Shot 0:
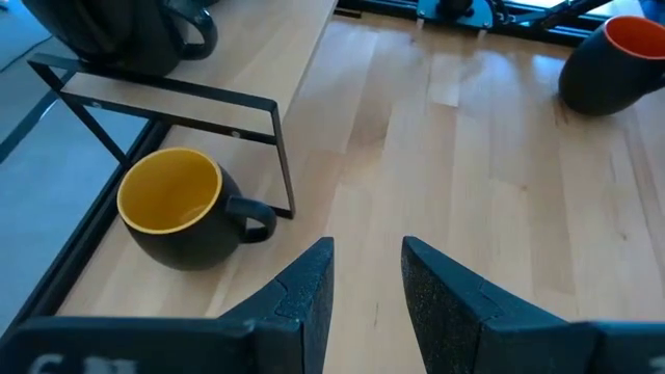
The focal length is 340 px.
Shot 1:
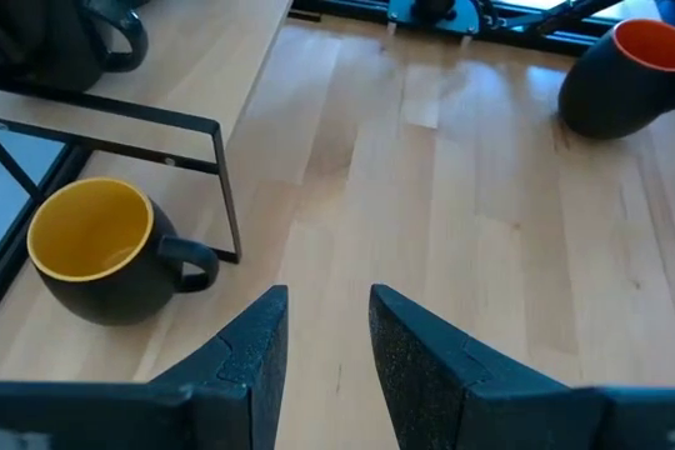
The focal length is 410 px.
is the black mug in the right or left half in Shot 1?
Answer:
left
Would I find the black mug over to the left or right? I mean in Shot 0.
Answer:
left
